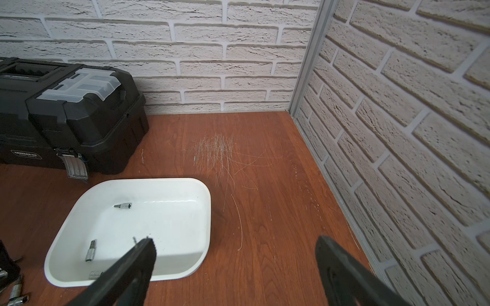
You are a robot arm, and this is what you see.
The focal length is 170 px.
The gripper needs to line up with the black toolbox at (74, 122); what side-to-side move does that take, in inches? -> 11.9 inches to the left
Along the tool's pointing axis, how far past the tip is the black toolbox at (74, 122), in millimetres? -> approximately 240 millimetres
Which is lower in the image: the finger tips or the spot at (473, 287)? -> the spot at (473, 287)
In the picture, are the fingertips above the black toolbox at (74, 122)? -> no
